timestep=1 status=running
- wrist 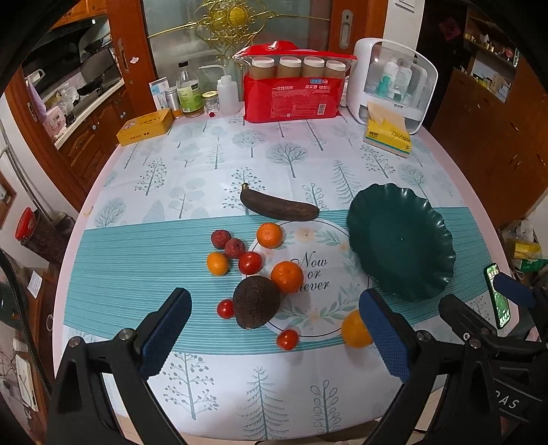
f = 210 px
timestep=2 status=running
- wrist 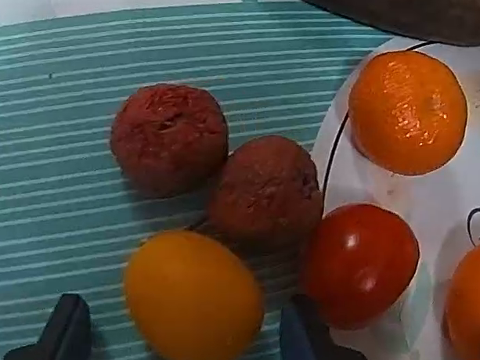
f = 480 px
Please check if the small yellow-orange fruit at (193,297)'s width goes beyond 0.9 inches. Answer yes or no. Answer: Yes
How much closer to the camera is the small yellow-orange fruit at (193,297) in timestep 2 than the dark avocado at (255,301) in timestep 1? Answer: 5.1 inches
